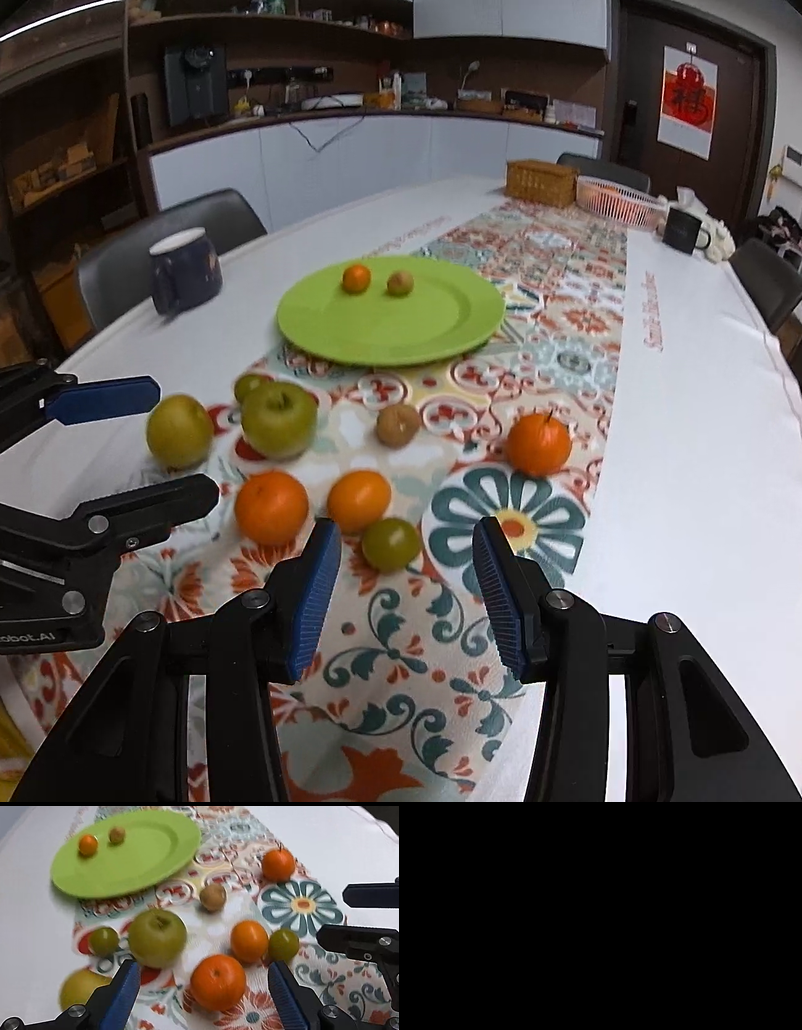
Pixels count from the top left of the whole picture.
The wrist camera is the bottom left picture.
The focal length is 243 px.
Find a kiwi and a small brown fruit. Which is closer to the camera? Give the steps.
Kiwi: pixel (213, 897), depth ≈ 23.2 cm
Small brown fruit: pixel (117, 834), depth ≈ 33.8 cm
Compare the depths: 23.2 < 33.8
Closer: kiwi
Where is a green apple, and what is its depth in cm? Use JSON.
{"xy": [157, 938], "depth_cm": 17.7}
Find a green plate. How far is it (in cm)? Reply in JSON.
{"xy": [144, 871], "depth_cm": 29.2}
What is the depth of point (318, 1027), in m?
0.069
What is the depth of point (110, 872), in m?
0.297
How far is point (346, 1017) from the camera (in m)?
0.068
